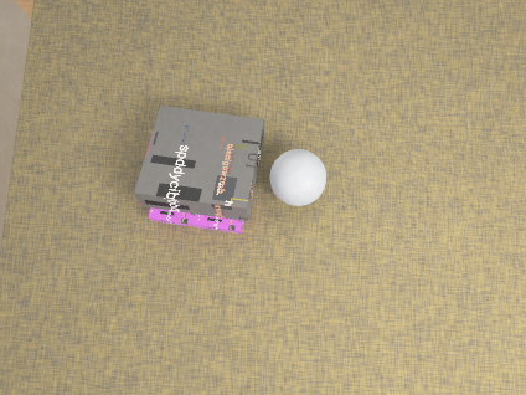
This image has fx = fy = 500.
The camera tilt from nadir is 13°.
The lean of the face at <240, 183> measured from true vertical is 75°.
